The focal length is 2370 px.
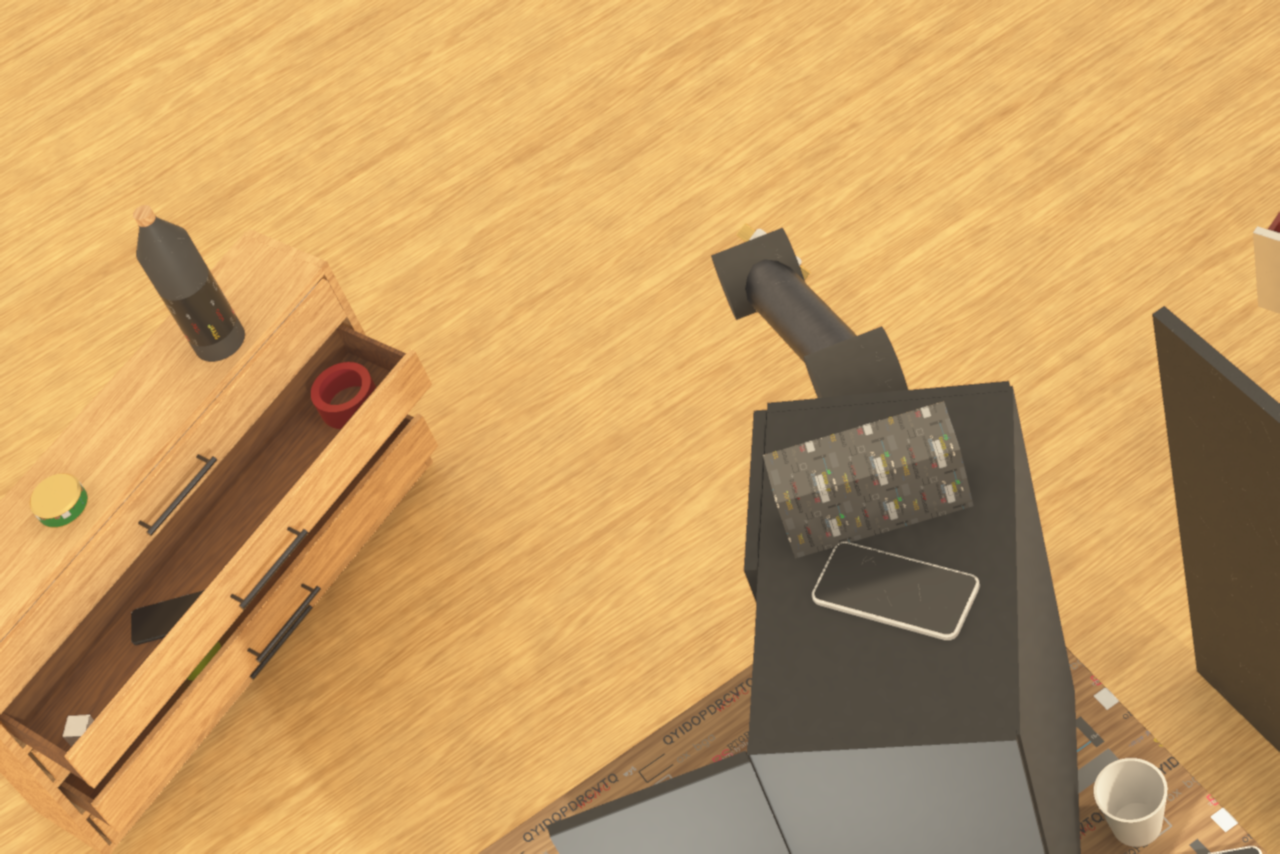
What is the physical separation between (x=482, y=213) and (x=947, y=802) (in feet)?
8.586

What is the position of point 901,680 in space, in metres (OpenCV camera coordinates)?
(0.244, 0.237, 2.214)

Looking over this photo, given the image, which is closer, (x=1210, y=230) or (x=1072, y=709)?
(x=1072, y=709)

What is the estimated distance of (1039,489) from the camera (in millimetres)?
3950

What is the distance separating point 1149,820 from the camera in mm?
2642

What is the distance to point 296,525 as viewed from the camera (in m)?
3.802

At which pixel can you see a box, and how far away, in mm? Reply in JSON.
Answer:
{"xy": [869, 480], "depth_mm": 2253}

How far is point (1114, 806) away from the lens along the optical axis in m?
2.723

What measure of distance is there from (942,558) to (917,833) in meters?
0.269

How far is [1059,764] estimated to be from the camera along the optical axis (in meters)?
2.537

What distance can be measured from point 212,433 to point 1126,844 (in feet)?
5.608

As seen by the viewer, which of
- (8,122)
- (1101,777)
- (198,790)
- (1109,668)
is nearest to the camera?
(1101,777)

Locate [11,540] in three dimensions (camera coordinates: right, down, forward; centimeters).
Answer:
(-97.6, 17.6, 368.6)

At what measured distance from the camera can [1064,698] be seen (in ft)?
8.797

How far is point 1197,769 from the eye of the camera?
3572mm

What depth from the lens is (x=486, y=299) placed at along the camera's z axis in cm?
452.9

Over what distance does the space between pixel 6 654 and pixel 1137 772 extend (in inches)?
69.64

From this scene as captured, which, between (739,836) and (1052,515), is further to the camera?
(1052,515)
